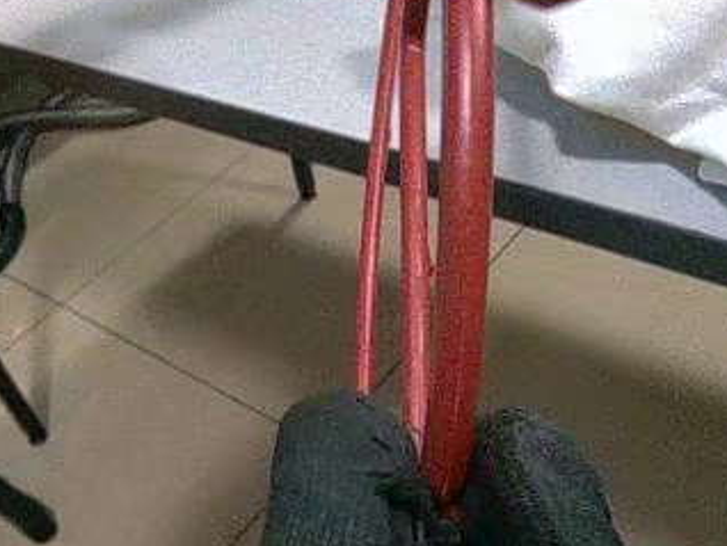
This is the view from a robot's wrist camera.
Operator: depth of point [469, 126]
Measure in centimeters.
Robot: approx. 7.5 centimeters
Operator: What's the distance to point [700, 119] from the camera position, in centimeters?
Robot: approx. 24.7 centimeters
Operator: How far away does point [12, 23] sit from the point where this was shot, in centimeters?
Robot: approx. 46.6 centimeters
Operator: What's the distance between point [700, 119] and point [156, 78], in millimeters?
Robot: approx. 226 millimeters
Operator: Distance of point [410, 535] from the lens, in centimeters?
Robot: approx. 6.8 centimeters
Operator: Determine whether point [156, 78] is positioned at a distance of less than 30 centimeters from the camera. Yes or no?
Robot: no
